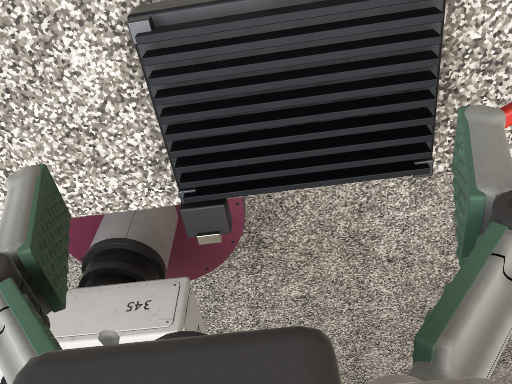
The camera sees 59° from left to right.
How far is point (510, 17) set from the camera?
46.7cm

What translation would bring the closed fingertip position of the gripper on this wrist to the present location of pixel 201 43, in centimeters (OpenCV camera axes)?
(-5.0, -13.3, 27.4)

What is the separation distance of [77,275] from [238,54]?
129.9 cm

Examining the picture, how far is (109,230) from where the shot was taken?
34.72 inches

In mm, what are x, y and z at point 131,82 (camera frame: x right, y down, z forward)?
(-141, -124, 507)

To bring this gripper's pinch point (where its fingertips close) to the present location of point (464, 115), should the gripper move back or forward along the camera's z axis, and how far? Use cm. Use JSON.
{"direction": "back", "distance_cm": 1.8}

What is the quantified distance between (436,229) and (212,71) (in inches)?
46.22

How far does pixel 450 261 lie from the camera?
4.871ft

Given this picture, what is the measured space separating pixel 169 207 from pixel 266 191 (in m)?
0.536

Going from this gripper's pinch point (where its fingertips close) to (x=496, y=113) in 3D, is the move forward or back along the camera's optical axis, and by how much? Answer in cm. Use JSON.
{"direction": "back", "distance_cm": 2.2}

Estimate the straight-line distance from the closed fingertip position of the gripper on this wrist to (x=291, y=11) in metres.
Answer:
0.287

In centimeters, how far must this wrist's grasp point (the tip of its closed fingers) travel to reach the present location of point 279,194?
117.4

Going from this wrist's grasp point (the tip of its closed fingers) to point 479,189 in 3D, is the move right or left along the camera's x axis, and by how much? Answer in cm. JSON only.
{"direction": "right", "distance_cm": 5.7}

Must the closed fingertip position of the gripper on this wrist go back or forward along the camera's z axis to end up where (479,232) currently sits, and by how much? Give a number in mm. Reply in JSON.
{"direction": "back", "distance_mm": 45}

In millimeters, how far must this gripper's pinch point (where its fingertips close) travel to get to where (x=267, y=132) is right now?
329

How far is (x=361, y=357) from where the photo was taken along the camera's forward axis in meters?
1.783

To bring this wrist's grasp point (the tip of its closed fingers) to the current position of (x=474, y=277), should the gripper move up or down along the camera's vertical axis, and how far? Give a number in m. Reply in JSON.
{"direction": "down", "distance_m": 0.026}

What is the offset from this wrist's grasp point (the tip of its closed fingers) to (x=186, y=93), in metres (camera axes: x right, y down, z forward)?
(-0.066, -0.088, 0.285)

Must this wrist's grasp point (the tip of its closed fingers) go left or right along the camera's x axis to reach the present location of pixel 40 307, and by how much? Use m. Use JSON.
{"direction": "left", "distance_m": 0.058}

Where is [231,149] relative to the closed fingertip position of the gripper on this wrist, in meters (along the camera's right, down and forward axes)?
(-0.024, -0.036, 0.320)
